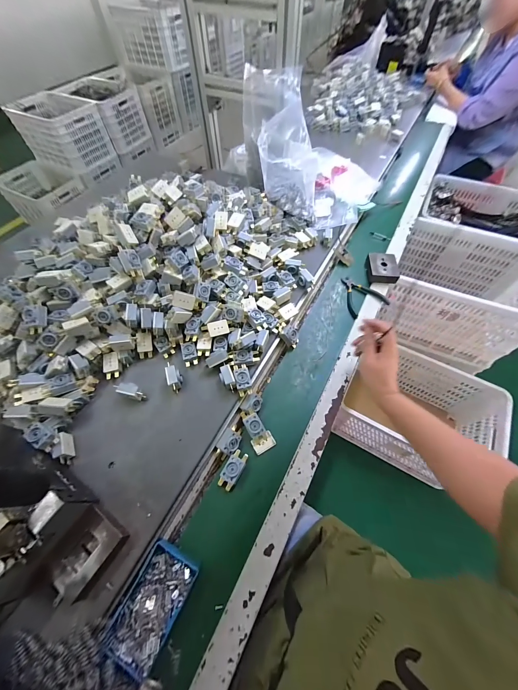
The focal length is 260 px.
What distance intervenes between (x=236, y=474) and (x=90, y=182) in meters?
2.21

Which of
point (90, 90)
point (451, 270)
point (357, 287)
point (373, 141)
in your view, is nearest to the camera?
point (357, 287)

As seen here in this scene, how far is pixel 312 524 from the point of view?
46.4cm

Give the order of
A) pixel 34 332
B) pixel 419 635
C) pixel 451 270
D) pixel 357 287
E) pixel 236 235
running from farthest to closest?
pixel 451 270, pixel 357 287, pixel 236 235, pixel 34 332, pixel 419 635

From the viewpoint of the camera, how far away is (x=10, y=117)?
1711 mm

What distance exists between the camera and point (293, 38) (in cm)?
55.0

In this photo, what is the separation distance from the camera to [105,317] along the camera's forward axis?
1.546 feet

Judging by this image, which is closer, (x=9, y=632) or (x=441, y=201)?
(x=9, y=632)

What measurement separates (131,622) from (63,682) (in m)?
0.07

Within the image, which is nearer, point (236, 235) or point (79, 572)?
point (79, 572)

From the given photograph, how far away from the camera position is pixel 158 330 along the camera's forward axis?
18.88 inches

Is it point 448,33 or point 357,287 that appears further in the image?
point 448,33

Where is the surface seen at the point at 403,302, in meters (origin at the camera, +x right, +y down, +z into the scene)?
(0.498, -0.146, 0.885)

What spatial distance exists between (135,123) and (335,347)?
228.3cm

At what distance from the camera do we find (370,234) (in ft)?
2.37

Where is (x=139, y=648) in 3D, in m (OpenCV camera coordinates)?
(-0.143, 0.365, 0.308)

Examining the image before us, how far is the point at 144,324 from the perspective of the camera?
1.573 ft

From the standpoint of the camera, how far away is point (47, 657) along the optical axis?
0.29 metres

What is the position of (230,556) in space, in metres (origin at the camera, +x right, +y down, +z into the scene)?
(-0.041, 0.306, 0.370)

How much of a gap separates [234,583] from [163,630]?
96 mm

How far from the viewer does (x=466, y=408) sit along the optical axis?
3.394 ft

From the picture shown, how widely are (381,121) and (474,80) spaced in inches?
19.38

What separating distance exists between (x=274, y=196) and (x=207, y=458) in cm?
65.9
